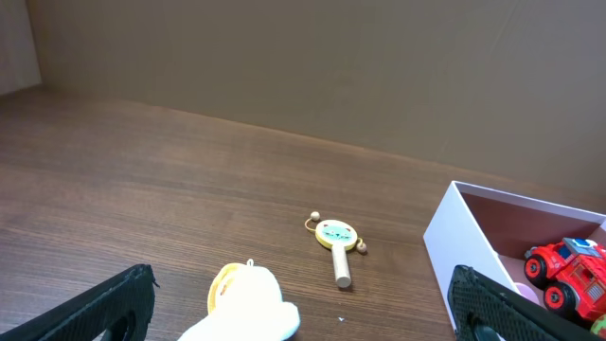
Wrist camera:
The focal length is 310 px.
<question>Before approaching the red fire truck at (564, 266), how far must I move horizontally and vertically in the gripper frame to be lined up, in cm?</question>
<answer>29.0 to the right, 17.1 down</answer>
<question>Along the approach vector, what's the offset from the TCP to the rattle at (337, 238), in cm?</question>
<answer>21.6</answer>
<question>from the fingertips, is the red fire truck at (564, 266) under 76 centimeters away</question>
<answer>Yes</answer>
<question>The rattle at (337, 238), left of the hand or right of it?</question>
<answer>right</answer>
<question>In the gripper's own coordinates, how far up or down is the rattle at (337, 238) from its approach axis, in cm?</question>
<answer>15.5 down</answer>
